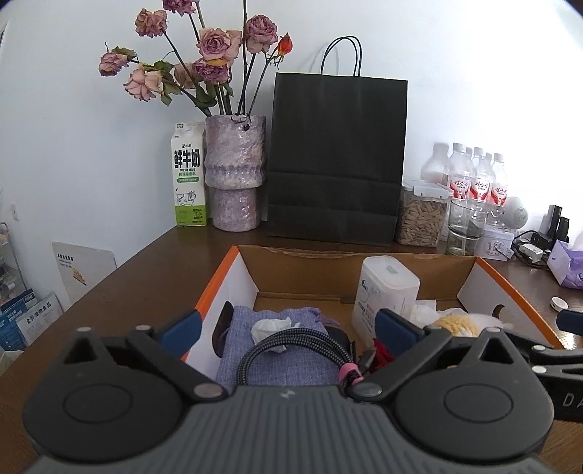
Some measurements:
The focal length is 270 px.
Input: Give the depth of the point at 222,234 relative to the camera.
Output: 0.56 m
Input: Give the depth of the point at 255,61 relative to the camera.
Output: 0.51 m
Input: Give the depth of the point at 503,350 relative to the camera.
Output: 0.07 m
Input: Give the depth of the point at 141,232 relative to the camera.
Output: 0.74 m
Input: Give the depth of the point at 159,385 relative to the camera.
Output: 0.06 m
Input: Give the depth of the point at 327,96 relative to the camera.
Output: 0.45 m
